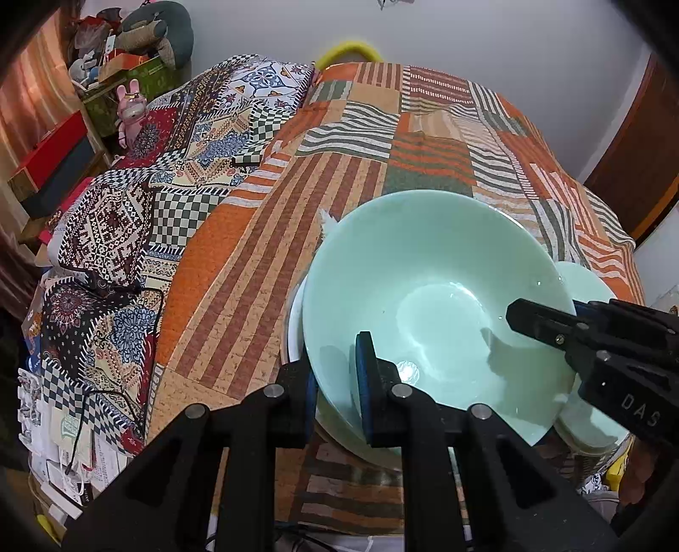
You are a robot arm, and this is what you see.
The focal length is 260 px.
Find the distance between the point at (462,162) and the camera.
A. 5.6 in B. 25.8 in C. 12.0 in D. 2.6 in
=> C. 12.0 in
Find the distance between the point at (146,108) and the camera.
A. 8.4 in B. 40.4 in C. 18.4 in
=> C. 18.4 in
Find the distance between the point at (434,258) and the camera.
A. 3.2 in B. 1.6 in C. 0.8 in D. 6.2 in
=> D. 6.2 in
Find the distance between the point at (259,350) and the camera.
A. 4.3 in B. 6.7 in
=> B. 6.7 in
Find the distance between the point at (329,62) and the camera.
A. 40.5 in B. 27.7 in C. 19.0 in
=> A. 40.5 in
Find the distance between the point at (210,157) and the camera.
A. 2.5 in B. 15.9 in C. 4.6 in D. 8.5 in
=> B. 15.9 in
